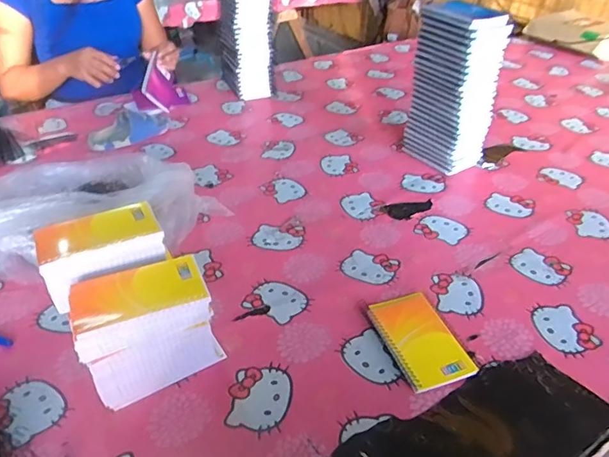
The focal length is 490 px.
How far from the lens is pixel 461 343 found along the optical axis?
0.630 m

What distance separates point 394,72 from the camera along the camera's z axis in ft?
4.786

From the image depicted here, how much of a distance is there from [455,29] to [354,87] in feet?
1.762

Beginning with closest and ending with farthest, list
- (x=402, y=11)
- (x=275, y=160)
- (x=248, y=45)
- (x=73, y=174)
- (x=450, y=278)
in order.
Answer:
1. (x=450, y=278)
2. (x=73, y=174)
3. (x=275, y=160)
4. (x=248, y=45)
5. (x=402, y=11)

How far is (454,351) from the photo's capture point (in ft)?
1.981

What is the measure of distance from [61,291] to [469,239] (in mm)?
606

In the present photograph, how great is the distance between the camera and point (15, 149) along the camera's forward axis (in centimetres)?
103.7

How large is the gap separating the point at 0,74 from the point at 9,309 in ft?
2.726

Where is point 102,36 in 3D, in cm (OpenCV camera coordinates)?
(-54.8, -52.1, 133.9)

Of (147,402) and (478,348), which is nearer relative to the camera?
(147,402)

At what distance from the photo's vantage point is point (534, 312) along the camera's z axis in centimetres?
68.3

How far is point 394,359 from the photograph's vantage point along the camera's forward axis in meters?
0.605

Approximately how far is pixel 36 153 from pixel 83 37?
43.7cm

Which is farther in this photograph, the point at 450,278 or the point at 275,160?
the point at 275,160

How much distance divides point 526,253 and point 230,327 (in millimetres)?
478

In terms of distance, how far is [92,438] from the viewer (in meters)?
0.523

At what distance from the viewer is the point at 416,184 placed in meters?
0.950

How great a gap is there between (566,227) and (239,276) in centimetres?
56.8

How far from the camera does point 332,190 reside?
931mm

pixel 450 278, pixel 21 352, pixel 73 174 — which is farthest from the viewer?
pixel 73 174

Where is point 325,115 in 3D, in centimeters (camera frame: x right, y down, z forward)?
(5.1, -28.1, 122.6)

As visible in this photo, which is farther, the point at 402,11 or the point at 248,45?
the point at 402,11

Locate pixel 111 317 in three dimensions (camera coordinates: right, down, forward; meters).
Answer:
(-0.188, 0.087, 0.483)
